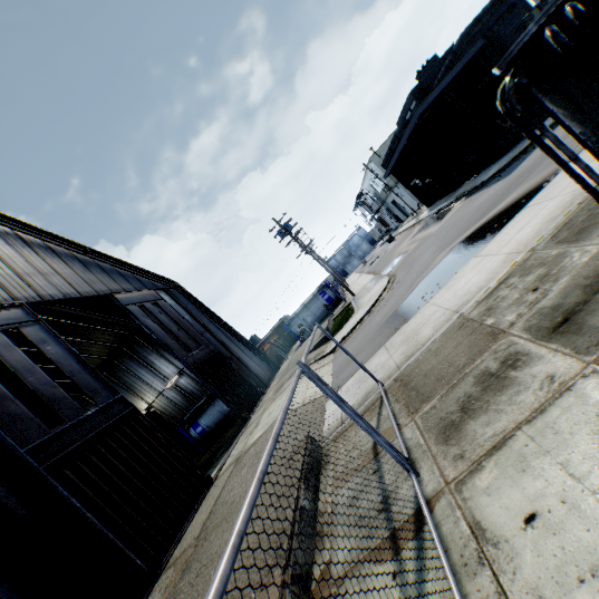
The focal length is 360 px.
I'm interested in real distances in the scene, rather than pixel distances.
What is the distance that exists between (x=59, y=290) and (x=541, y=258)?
18.9m

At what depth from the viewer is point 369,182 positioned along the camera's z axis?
199 ft

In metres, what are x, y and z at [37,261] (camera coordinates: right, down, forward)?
(-12.90, -1.81, 17.45)

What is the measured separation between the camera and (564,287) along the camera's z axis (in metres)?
5.44

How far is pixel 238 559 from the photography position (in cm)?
598

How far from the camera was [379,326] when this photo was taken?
14.8 metres

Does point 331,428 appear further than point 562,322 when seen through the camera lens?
Yes

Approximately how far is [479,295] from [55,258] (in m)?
20.3

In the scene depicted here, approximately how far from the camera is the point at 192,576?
7.23 meters

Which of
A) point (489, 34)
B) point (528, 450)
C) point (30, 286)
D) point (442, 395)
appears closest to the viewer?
point (528, 450)

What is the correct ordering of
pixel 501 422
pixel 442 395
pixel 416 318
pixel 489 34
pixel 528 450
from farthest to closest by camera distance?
pixel 489 34 > pixel 416 318 > pixel 442 395 > pixel 501 422 > pixel 528 450

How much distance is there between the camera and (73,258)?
20222 mm

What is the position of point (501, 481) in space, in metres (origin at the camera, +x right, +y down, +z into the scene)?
(2.04, 1.85, 3.57)

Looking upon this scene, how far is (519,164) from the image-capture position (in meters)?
17.4

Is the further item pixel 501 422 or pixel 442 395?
pixel 442 395

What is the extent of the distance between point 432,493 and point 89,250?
23.1 meters

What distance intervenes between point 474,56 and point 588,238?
22.3 m

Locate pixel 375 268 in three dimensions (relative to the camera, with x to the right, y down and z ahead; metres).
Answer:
(8.24, -3.27, 39.27)

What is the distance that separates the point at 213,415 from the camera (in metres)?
26.9

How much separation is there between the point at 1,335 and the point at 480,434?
14.8m

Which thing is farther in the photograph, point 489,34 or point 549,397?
point 489,34

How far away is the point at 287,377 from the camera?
68.6ft

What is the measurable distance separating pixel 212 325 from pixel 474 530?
25.7m
